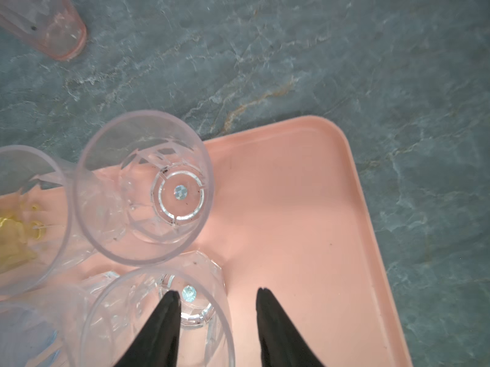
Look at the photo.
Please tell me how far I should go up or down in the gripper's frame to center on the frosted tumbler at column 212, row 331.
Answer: 11.3 centimetres down.
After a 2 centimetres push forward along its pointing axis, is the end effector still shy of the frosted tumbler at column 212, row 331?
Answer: Yes.
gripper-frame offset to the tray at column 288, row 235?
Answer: 6.8 centimetres right, 4.0 centimetres down, 8.8 centimetres forward.
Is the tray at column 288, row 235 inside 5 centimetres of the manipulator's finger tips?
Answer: No.
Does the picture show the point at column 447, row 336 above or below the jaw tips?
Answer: Below.
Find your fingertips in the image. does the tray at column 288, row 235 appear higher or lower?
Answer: Higher.
